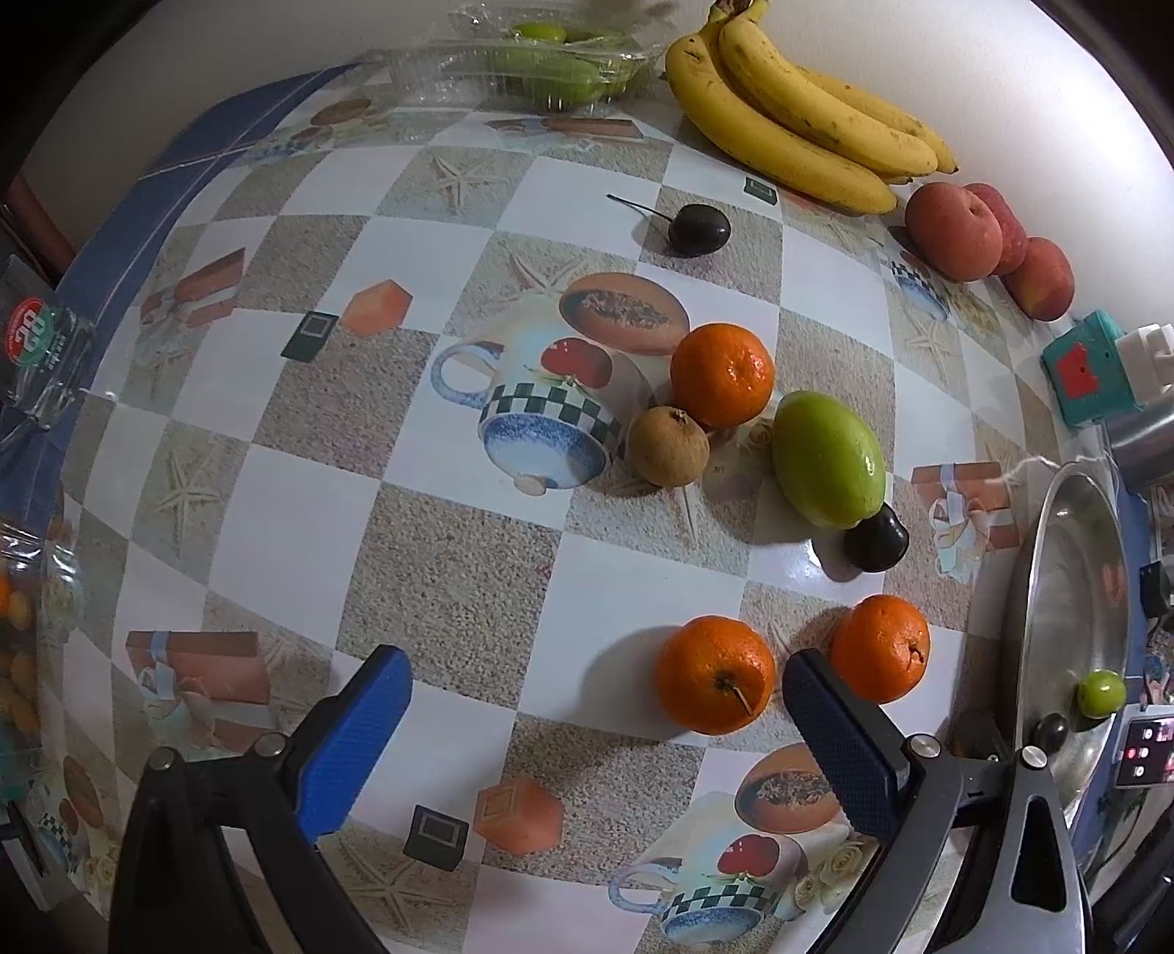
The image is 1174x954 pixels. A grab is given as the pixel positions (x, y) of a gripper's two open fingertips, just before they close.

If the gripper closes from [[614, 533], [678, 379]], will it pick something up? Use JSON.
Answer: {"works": true}

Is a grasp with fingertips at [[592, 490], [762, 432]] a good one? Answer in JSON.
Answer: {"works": false, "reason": "blocked"}

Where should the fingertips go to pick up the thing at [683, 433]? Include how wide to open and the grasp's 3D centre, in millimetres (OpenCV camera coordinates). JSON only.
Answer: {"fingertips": [[603, 412], [718, 501]], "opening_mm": 49, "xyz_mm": [22, -20, 148]}

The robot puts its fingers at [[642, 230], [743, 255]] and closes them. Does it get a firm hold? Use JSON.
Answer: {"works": true}

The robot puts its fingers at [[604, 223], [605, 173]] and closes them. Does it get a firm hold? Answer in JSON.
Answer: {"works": false, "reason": "misses"}

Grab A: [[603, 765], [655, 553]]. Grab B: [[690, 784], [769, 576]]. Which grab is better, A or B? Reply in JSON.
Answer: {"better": "B", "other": "slips"}

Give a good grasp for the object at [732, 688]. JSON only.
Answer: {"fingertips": [[666, 753], [739, 589]]}

